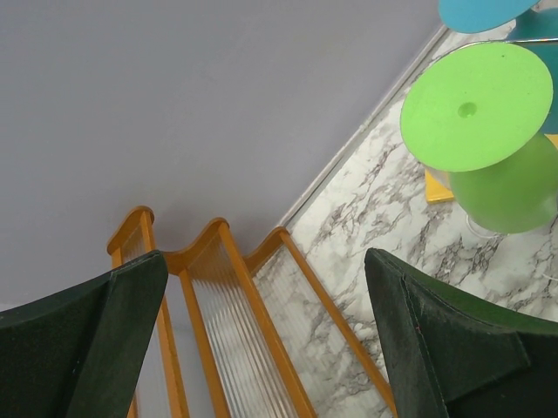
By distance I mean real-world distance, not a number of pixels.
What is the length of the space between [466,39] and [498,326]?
2.345 ft

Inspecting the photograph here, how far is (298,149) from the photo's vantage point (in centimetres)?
69.2

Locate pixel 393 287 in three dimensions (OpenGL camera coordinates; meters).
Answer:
(0.037, -0.025, -0.114)

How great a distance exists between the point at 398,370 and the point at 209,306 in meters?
0.64

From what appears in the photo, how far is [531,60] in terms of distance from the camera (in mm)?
172

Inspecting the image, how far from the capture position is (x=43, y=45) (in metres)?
0.43

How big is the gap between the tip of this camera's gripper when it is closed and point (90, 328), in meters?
0.07

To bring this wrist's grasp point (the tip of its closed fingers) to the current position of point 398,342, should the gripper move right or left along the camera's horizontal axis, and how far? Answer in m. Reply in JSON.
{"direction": "right", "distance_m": 0.045}

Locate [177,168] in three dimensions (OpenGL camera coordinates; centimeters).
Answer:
(-18.4, 7.9, -59.9)

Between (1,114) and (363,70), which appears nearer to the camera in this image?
(1,114)

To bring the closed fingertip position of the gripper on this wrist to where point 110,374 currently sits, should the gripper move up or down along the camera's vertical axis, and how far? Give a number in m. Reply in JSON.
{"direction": "down", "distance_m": 0.029}

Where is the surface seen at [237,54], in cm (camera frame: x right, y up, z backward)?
(-7.1, 25.4, -54.2)

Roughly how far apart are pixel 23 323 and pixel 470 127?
0.678ft

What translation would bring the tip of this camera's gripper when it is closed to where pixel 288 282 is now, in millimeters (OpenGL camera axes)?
(19, -120, -536)

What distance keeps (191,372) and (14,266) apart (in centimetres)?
34.4

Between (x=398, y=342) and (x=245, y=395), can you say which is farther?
(x=245, y=395)

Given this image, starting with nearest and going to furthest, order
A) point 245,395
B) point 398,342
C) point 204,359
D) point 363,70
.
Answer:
point 398,342
point 204,359
point 245,395
point 363,70

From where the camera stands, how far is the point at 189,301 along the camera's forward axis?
0.60 meters

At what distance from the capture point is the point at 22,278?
0.58m

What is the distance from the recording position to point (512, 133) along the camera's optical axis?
170 millimetres

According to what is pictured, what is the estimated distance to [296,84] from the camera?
61.4cm

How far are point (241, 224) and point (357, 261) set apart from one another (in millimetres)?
261

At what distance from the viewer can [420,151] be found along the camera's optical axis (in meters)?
0.20

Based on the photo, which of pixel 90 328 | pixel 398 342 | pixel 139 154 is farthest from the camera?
pixel 139 154

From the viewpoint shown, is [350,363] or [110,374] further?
[350,363]

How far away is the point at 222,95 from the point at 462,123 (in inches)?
17.78

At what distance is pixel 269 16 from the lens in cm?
53.3
